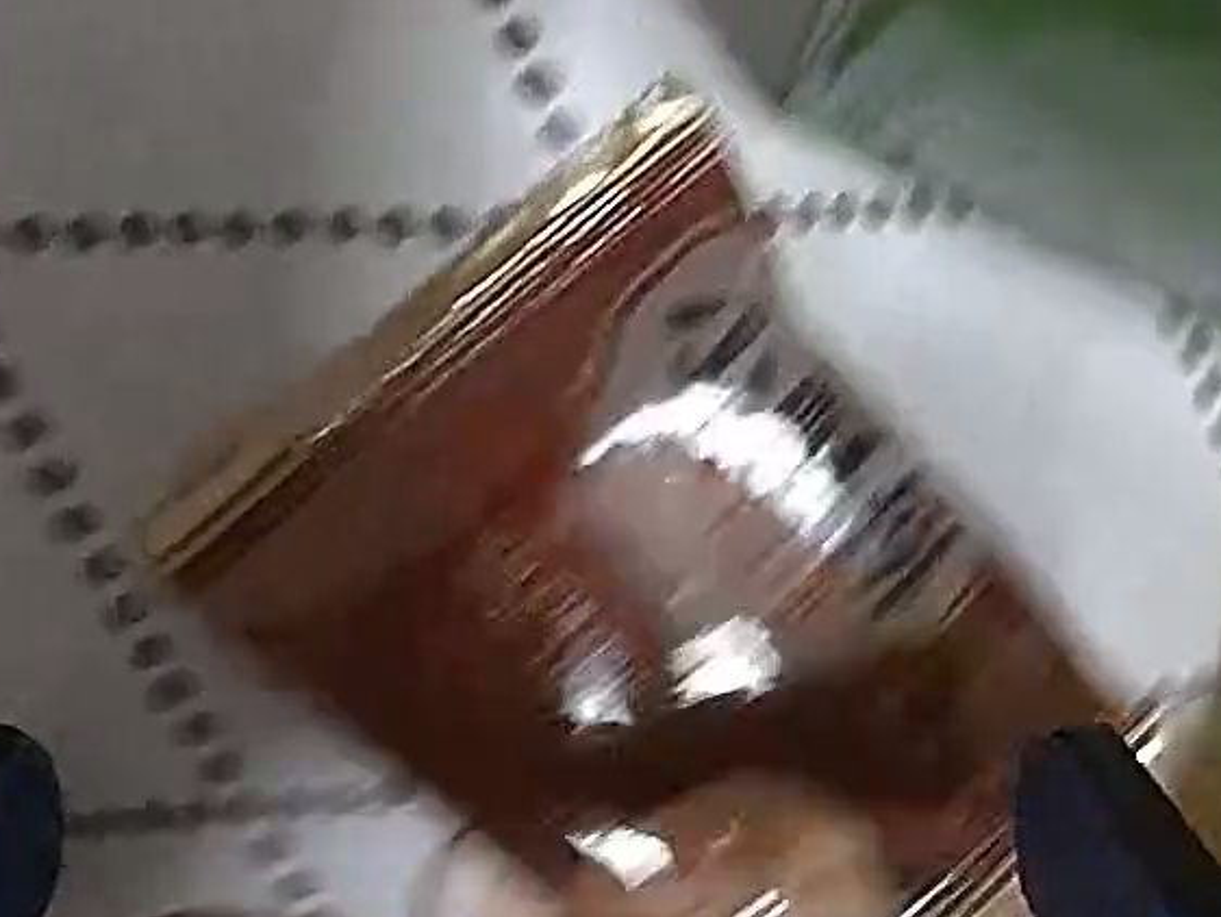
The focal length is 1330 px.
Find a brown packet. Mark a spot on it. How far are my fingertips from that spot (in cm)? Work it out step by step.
Where the fingertips would meet: at (540, 724), depth ≈ 13.1 cm
Brown packet: at (576, 526), depth ≈ 11.4 cm
Forward = object depth - fingertip depth = 11.4 - 13.1 = -1.7 cm
Right of the fingertips ≈ 0.3 cm
Down from the fingertips ≈ -2.2 cm
Straight-line distance = √(forward² + right² + down²) = √((-1.7)² + 0.3² + (-2.2)²) = 2.8 cm
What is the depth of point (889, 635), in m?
0.120
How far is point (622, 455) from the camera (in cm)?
11.5
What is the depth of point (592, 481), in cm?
11.4
